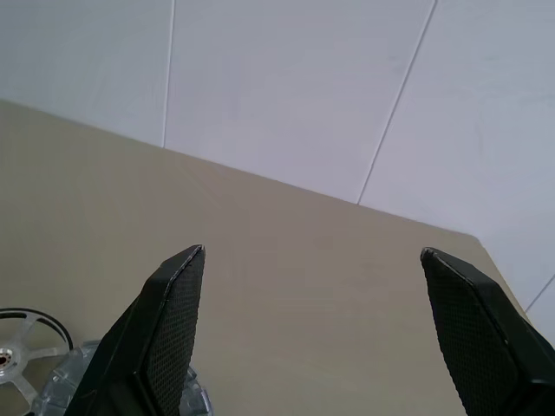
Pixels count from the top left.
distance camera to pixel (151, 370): 2.5 in.
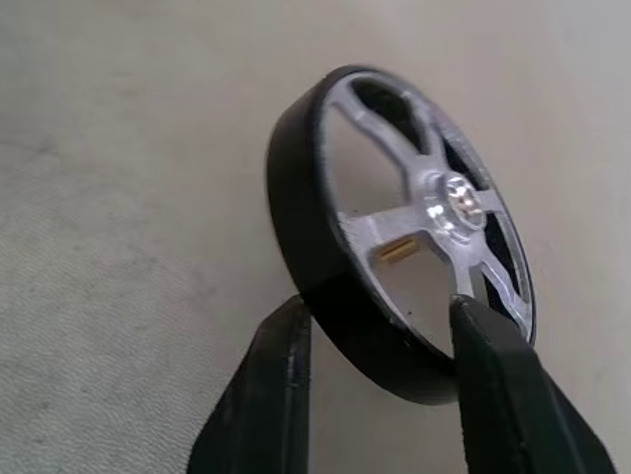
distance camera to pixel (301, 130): 3.9 in.
